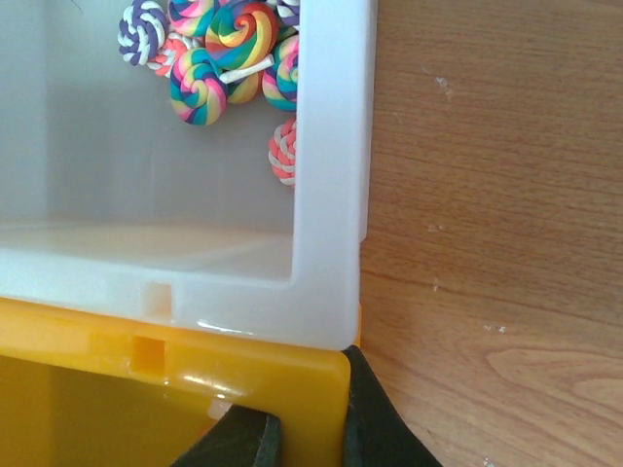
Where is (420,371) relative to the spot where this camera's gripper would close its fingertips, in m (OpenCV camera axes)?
(0.037, 0.015, 0.037)

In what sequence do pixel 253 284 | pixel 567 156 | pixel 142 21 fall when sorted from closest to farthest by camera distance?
pixel 253 284, pixel 567 156, pixel 142 21

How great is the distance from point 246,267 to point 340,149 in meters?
0.032

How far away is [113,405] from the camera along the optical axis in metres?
0.160

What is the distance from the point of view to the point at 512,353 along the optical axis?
0.406 ft

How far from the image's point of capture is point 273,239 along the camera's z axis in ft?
0.452

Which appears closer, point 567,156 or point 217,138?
point 567,156

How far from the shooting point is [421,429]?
13.4 centimetres

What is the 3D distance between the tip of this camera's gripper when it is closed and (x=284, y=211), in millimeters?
62

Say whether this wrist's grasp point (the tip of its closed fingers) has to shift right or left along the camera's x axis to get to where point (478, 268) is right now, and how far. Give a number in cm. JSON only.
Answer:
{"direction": "right", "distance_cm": 5.4}

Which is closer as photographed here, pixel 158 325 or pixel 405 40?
pixel 158 325

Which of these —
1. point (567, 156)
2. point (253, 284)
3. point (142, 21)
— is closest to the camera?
point (253, 284)

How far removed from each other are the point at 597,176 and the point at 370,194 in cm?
6.9

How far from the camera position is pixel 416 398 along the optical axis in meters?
0.134

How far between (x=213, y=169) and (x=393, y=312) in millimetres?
86

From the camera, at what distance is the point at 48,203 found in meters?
0.170

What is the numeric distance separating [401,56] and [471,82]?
0.025 m

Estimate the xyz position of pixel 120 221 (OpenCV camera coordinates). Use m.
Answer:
(-0.081, -0.005, 0.161)

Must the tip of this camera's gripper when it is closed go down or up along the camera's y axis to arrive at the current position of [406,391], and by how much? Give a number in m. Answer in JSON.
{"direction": "down", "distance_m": 0.022}

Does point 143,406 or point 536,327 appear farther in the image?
point 143,406

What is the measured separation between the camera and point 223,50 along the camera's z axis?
128 millimetres

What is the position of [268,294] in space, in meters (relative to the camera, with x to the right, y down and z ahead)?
(-0.007, 0.010, 0.063)

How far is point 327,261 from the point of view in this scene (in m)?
0.061

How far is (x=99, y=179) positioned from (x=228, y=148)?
63 mm

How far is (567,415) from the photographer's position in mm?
120

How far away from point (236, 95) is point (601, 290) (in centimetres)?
13.5

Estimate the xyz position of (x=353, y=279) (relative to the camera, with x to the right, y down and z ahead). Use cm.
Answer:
(0.7, 0.8, 6.1)
